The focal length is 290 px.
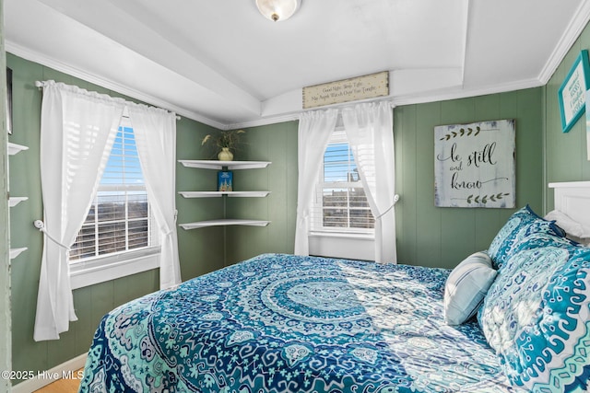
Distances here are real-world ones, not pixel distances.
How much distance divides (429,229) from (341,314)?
1.77 meters

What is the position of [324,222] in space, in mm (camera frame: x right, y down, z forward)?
(339, 302, 3436)

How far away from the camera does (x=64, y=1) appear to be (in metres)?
1.59

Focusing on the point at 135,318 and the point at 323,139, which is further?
the point at 323,139

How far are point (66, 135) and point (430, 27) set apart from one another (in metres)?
2.75

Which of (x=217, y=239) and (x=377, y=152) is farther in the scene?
(x=217, y=239)

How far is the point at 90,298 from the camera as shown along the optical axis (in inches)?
95.3

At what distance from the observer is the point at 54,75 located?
7.09ft

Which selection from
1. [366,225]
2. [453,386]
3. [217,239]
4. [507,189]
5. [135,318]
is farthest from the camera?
[217,239]

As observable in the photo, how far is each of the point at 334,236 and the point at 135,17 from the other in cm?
258

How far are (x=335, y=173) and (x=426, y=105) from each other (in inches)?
45.0

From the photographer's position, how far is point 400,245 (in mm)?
2975

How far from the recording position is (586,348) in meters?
0.72

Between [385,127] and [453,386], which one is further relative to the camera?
[385,127]

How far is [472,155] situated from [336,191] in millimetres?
1361

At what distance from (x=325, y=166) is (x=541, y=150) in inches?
76.7

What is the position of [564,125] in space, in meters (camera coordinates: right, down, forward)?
(1.72, -0.45, 1.87)

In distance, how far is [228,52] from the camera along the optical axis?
2.42 metres

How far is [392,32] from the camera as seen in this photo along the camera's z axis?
2154 mm

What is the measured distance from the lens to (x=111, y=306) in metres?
2.58

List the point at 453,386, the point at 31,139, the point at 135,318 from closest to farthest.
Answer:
1. the point at 453,386
2. the point at 135,318
3. the point at 31,139

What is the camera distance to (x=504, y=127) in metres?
2.54

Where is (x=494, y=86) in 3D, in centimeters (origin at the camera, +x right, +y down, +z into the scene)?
(174, -97, 257)
